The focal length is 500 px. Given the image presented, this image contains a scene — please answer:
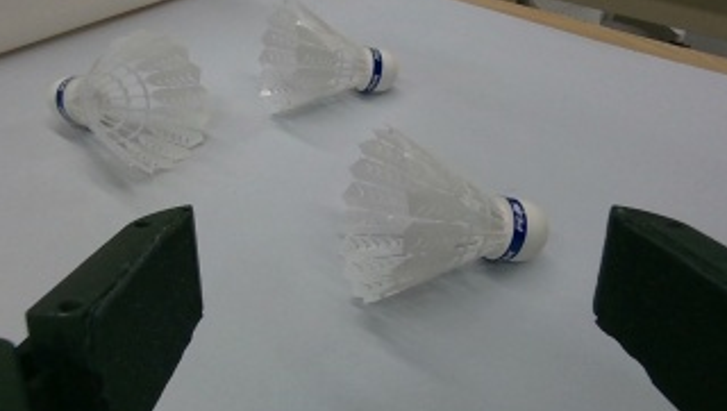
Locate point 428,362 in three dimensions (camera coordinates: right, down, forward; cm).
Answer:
(2.2, 5.3, 16.9)

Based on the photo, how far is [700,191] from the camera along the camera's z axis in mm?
249

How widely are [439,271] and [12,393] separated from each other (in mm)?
140

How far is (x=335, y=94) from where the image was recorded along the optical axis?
0.990ft

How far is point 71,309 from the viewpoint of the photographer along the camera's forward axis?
0.065 meters

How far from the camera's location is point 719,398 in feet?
0.242

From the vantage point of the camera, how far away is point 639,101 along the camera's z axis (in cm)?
31.8

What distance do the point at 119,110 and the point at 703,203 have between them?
0.287 metres

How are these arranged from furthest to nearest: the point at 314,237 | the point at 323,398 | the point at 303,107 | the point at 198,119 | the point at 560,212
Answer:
the point at 303,107
the point at 198,119
the point at 560,212
the point at 314,237
the point at 323,398

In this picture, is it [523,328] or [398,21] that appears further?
[398,21]

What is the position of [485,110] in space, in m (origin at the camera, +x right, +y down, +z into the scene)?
(0.073, -0.058, 0.298)

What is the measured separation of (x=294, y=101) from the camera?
0.268m

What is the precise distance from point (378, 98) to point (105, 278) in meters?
0.248

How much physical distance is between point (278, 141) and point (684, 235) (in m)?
0.207

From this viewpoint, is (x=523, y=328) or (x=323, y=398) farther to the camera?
(x=523, y=328)

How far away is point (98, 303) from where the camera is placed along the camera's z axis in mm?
65

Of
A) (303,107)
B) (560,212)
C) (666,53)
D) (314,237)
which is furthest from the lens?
(666,53)

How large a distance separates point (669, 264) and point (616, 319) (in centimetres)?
1.8

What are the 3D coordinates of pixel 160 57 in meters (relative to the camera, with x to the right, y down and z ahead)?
(-0.101, -0.073, 0.240)

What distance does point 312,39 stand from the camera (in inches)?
10.06

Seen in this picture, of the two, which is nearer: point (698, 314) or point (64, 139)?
point (698, 314)

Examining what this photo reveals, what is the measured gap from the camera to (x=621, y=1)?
1280mm

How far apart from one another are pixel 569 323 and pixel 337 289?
3.42 inches
